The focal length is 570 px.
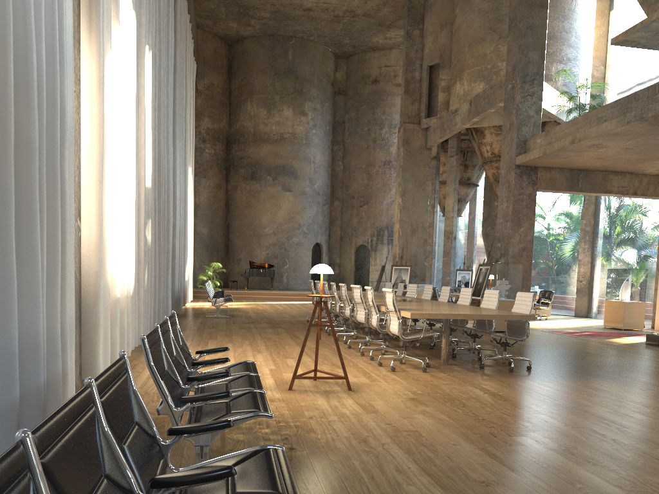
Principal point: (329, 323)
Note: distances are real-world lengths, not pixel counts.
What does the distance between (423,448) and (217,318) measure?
10.5 m

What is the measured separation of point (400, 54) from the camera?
85.1 feet

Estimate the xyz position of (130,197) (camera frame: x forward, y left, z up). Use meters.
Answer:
(6.85, 2.40, 1.53)

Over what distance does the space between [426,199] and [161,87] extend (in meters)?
12.0

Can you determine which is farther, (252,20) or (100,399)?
(252,20)

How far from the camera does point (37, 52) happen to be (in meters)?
3.54

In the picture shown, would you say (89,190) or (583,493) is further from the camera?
(89,190)

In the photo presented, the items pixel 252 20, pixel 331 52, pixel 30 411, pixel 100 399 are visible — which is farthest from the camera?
pixel 331 52

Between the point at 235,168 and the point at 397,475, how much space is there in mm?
24601

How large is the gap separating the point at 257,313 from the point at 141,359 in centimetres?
859

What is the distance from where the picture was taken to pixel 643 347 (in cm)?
1062

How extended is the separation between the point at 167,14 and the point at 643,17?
2062 centimetres

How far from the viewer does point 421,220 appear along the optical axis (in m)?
20.1

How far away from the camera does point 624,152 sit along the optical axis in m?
11.6

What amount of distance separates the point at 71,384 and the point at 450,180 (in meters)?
16.9

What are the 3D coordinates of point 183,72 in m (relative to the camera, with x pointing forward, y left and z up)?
(14.70, 3.81, 6.53)

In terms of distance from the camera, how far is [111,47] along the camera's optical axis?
5646 mm

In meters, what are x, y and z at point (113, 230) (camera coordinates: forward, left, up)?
(6.01, 2.30, 0.99)

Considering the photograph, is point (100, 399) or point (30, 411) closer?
point (100, 399)

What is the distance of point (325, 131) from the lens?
2647cm

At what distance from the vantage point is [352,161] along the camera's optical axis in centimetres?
2720

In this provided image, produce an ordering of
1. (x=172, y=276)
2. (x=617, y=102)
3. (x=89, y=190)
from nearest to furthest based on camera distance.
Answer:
(x=89, y=190) → (x=617, y=102) → (x=172, y=276)

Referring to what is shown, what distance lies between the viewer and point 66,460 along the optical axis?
1.40 m
